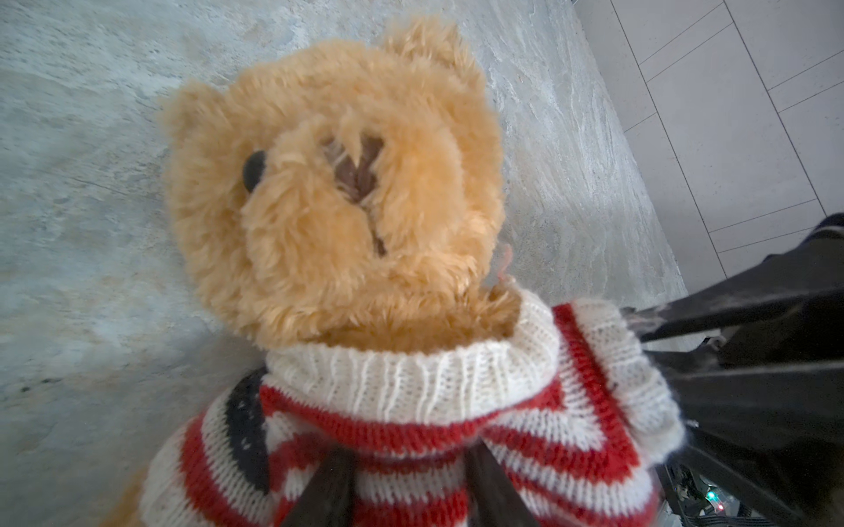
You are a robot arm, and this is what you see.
- In the wrist camera image, what side-to-side and up-down translation aligns the tool tip with the teddy bear at pixel (335,194)? Use a full sentence.
- Lining up the fingers on the teddy bear at pixel (335,194) means moving them 0.020 m to the left and 0.070 m up.
- Test item: indicate whether the striped sweater at pixel (581,467) is located left or right of the gripper. Use a full sentence.
- With the gripper as reference, the striped sweater at pixel (581,467) sits to the right.
- How far forward is the teddy bear at pixel (335,194), measured from the fingertips along where the gripper points? Use a full sentence.
- The gripper's remaining advance to be level with the teddy bear at pixel (335,194) is 0.027 m.
